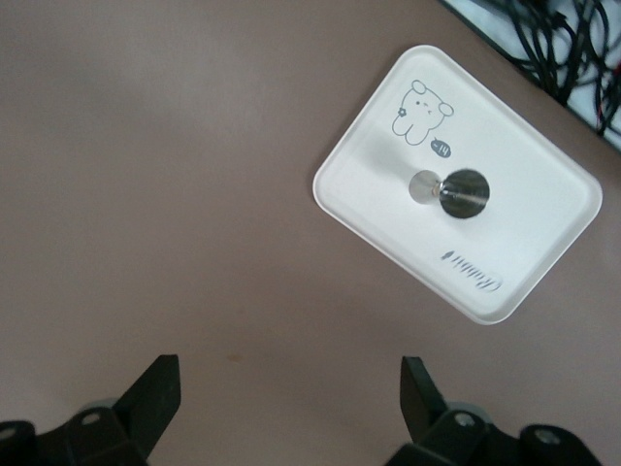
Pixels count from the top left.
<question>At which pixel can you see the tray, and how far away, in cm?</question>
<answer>(542,262), 48 cm</answer>
